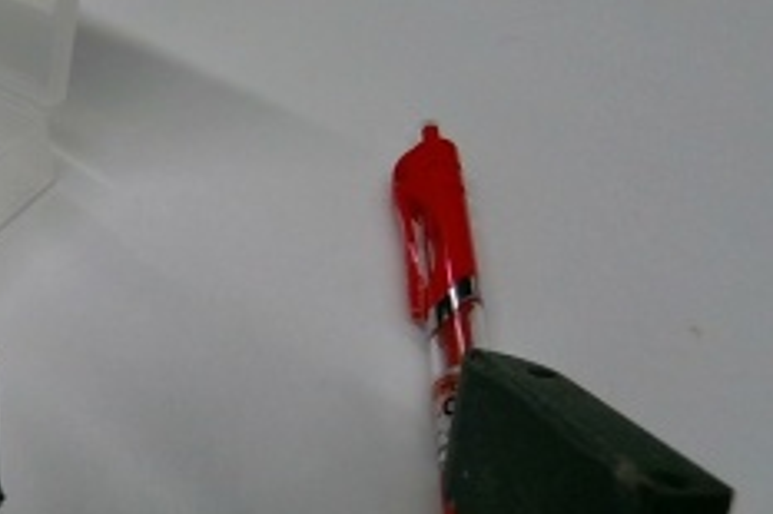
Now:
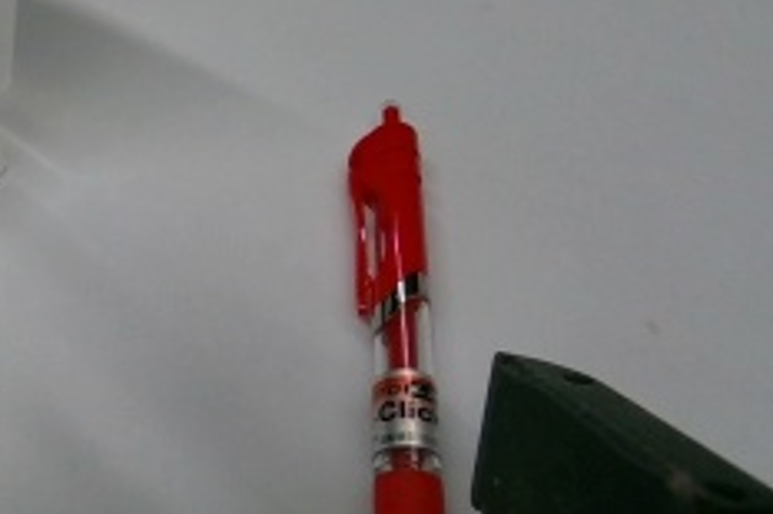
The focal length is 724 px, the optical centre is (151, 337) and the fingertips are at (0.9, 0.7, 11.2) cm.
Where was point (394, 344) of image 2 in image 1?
[450, 344]
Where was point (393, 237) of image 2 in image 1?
[441, 245]
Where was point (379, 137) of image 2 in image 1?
[421, 153]
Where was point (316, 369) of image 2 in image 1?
[371, 369]
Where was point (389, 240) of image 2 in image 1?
[438, 248]
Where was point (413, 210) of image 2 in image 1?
[459, 219]
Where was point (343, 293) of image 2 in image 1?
[395, 298]
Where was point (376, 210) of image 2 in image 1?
[423, 220]
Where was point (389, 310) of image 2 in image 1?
[443, 312]
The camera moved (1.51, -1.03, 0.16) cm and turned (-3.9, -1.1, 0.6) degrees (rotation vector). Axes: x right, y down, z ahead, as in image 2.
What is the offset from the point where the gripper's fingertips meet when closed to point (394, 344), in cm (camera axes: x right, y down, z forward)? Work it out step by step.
Same point in image 1: (450, 344)
Lens distortion: small
With the camera's turn undone = (450, 344) rotated by (3.9, 1.1, -0.6) degrees = (467, 291)
Parallax in x = 467 - 394 = 73 px
Pixels from centre = 467 - 151 = 316 px
Depth = (focal length * move right - pixels from centre * move ahead) / parallax = (724 * 1.51 - 316 * 0.16) / 73 = (1093.24 - 50.56) / 73 = 1042.68 / 73 = 14.3 cm
Right of the camera = (x - centre x) * depth / focal length = (394 - 151) * 14.3 / 724 = 4.8 cm
Down from the camera = (y - centre y) * depth / focal length = (344 - 337) * 14.3 / 724 = 0.1 cm
From the fingertips = (right, down, depth) - fingertips = (4.8, 0.1, 14.3) - (0.9, 0.7, 11.2) = (3.9, -0.6, 3.1) cm
If I closed now, would that point be between the fingertips? no
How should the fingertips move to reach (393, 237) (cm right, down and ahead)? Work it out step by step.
Same point in image 1: (441, 245)
Lens distortion: small
With the camera's turn undone = (441, 245) rotated by (3.9, 1.1, -0.6) degrees = (459, 190)
Parallax in x = 459 - 393 = 66 px
Pixels from centre = 459 - 151 = 308 px
Depth = (focal length * move right - pixels from centre * move ahead) / parallax = (724 * 1.51 - 308 * 0.16) / 66 = (1093.24 - 49.28) / 66 = 1043.96 / 66 = 15.8 cm
Right of the camera = (x - centre x) * depth / focal length = (393 - 151) * 15.8 / 724 = 5.3 cm
Down from the camera = (y - centre y) * depth / focal length = (237 - 337) * 15.8 / 724 = -2.2 cm
From the fingertips = (right, down, depth) - fingertips = (5.3, -2.2, 15.8) - (0.9, 0.7, 11.2) = (4.4, -2.9, 4.6) cm
If I closed now, would that point be between the fingertips? no
